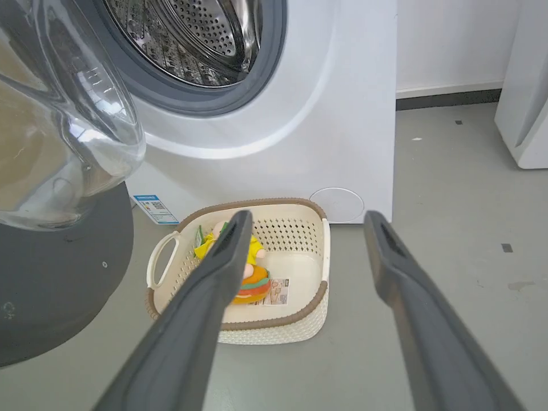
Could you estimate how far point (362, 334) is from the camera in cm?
47.2

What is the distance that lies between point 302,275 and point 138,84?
1.505 feet

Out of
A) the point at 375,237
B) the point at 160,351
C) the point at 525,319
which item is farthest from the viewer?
the point at 525,319

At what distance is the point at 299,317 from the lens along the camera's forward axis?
37.8 cm

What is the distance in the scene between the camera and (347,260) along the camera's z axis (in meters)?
0.579

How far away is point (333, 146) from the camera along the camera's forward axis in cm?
46.1

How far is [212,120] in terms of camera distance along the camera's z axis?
0.504m

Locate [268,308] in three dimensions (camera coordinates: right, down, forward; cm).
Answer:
(-1.0, 20.0, 54.9)

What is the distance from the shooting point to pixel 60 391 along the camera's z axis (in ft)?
1.863

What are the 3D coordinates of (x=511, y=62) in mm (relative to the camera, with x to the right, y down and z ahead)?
(543, -330, 574)

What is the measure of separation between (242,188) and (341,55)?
1.053 feet

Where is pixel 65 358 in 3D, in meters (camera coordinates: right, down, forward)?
(-0.439, 0.323, 0.619)

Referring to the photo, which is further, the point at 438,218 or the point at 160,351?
the point at 438,218

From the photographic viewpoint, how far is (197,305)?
6.9 centimetres

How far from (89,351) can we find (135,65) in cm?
57.8

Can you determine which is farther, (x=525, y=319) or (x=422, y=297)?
(x=525, y=319)

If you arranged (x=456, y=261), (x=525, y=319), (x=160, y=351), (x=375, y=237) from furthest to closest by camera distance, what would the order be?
(x=456, y=261), (x=525, y=319), (x=375, y=237), (x=160, y=351)

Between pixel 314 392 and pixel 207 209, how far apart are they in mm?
373

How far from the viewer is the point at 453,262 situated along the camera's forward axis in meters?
0.509

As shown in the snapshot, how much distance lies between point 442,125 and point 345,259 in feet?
1.803

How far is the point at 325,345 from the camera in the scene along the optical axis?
0.479 m

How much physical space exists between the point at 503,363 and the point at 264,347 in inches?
15.06

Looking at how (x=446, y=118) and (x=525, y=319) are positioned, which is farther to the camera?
(x=446, y=118)
